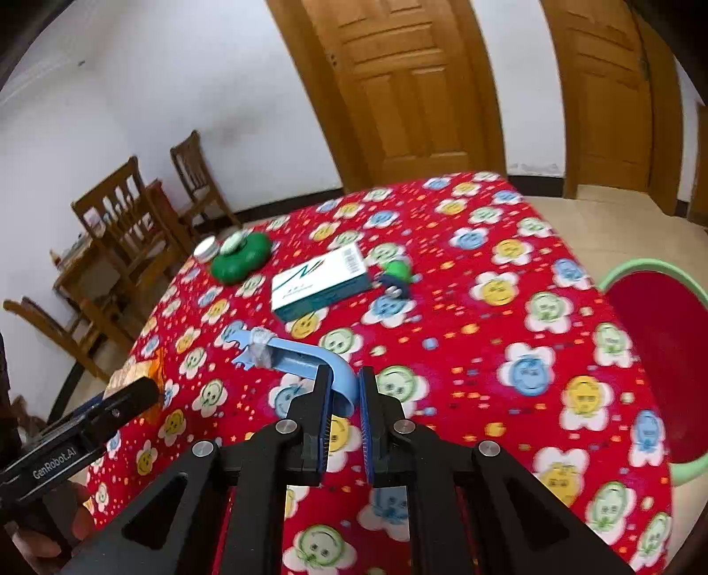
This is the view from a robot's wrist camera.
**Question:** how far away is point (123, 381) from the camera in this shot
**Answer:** 0.140 m.

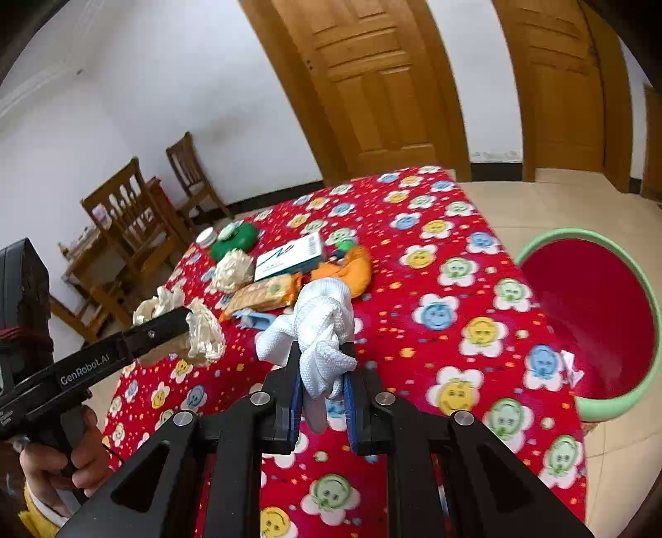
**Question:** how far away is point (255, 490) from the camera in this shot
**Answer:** 0.045 m.

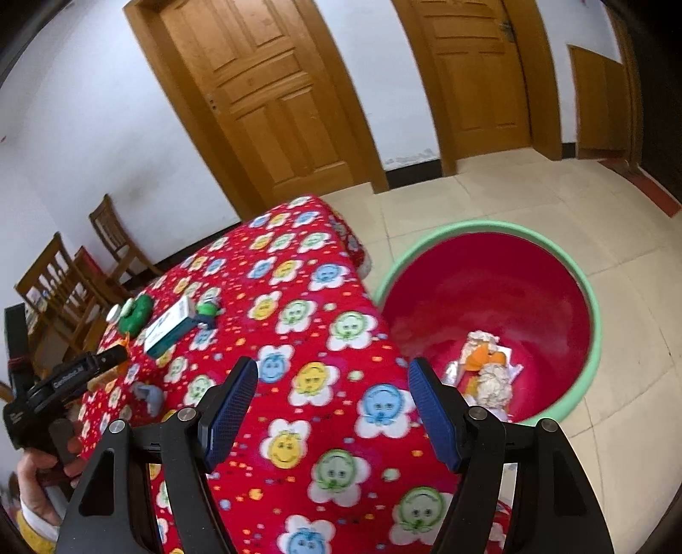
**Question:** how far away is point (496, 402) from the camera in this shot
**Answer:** 0.304 m.

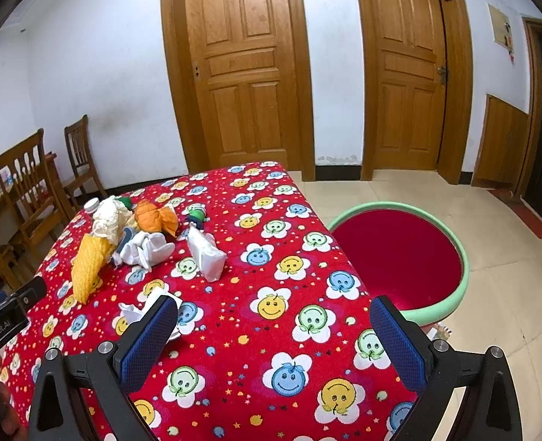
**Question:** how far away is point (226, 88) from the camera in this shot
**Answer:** 1.528 m.

